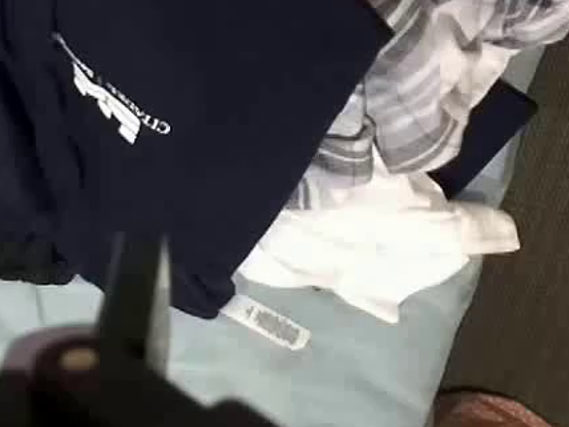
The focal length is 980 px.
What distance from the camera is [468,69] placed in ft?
1.57

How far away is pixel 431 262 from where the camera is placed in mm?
684

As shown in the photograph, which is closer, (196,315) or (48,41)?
(48,41)

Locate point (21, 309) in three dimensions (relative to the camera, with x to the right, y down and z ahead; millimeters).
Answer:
(-194, 71, 719)

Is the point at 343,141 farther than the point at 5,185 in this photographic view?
No

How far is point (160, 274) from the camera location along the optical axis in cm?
13.9

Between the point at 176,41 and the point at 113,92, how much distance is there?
63 mm

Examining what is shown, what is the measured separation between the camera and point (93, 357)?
0.378 feet

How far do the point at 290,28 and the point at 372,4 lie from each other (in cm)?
3.8

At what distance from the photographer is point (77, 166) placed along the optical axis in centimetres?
59.1

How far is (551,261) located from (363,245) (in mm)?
1033

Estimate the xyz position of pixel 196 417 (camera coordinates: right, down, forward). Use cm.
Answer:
(-0.9, 2.0, 9.7)

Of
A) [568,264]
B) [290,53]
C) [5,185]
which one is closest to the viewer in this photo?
[290,53]

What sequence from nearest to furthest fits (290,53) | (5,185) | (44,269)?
1. (290,53)
2. (5,185)
3. (44,269)

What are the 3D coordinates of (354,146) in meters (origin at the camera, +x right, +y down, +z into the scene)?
(0.036, -0.034, 0.502)

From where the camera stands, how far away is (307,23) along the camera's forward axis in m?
0.43

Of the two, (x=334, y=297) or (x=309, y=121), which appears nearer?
(x=309, y=121)

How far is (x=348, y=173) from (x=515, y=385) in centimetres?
134.2

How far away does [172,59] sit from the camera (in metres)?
0.47

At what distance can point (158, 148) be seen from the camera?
21.08 inches

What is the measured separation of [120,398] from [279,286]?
60.8 cm

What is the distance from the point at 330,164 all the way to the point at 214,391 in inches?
11.97

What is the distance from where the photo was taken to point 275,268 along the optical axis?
0.68 meters
